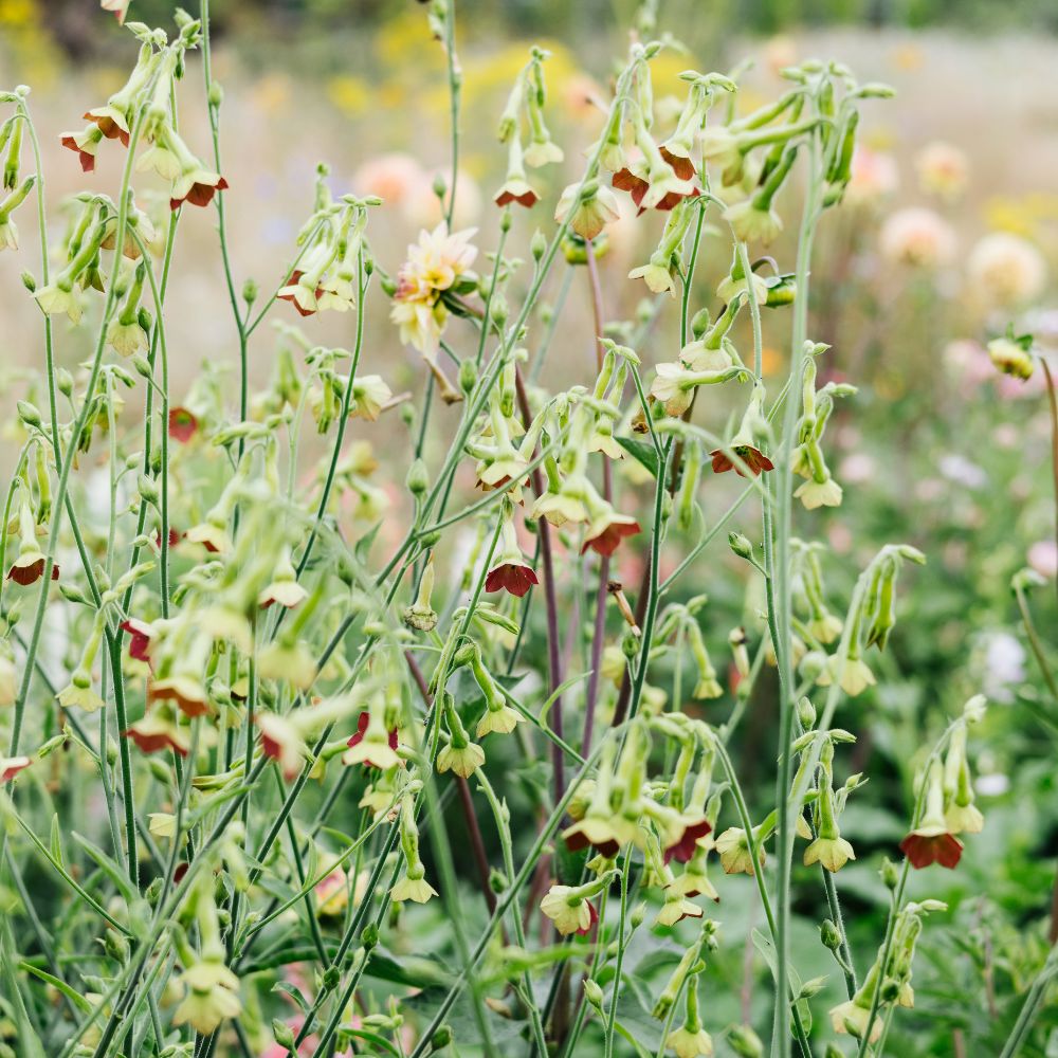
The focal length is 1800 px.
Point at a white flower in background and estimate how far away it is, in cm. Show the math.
Location: (1006, 269)
Opposite edges: (970, 251), (1043, 287)
Apparent size = √((1043 - 970)² + (287 - 251)²) = 81 px
Actual size ≈ 8.6 cm
Depth = focal length × actual size / apparent size = 1800 × 8.6 / 81 = 191.1 cm
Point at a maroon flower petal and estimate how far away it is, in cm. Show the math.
Location: (932, 850)
Opposite edges: (900, 847), (962, 852)
Apparent size = √((962 - 900)² + (852 - 847)²) = 62 px
Actual size ≈ 2.1 cm
Depth = focal length × actual size / apparent size = 1800 × 2.1 / 62 = 61.0 cm
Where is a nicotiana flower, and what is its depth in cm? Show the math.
Location: (932, 831)
Opposite edges: (928, 865), (934, 765)
Apparent size = √((934 - 928)² + (865 - 765)²) = 100 px
Actual size ≈ 3.5 cm
Depth = focal length × actual size / apparent size = 1800 × 3.5 / 100 = 63.0 cm
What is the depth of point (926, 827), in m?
0.630
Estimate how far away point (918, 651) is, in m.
1.495
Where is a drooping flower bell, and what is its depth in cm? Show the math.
Location: (827, 821)
Opposite edges: (824, 742), (832, 872)
Apparent size = √((832 - 824)² + (872 - 742)²) = 130 px
Actual size ≈ 4.8 cm
Depth = focal length × actual size / apparent size = 1800 × 4.8 / 130 = 66.5 cm
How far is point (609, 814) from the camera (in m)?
0.584
